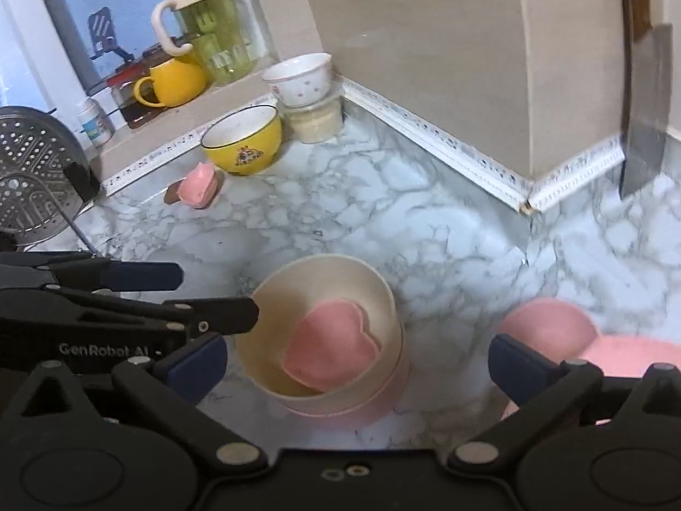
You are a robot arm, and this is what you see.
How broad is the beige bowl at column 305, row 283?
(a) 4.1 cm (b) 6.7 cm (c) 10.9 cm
c
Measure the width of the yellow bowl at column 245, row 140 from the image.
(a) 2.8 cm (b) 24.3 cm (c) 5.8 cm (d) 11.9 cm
d
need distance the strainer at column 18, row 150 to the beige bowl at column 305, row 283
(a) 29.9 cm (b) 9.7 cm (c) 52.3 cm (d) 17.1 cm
c
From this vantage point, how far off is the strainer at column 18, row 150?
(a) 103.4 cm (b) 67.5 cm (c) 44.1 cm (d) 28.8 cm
c
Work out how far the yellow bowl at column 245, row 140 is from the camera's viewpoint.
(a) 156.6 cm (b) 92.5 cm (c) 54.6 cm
c
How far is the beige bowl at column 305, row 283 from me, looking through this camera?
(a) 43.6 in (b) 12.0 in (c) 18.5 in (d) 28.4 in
b
